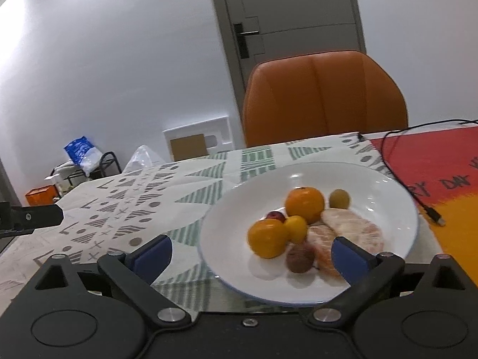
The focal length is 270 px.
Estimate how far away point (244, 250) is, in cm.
25.7
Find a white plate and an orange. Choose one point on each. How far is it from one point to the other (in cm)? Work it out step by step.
White plate: at (377, 197), depth: about 25.6 cm
Orange: at (304, 202), depth: about 26.4 cm
Difference in the image plane: about 7.8 cm
Depth difference = 26.4 - 25.6 = 0.8 cm
Total distance = sqrt(difference in the image plane^2 + depth difference^2) = sqrt(7.8^2 + 0.8^2) = 7.8 cm
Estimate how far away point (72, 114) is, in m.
1.741
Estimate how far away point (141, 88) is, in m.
1.654
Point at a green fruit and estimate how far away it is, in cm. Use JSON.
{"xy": [340, 198], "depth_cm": 26.9}
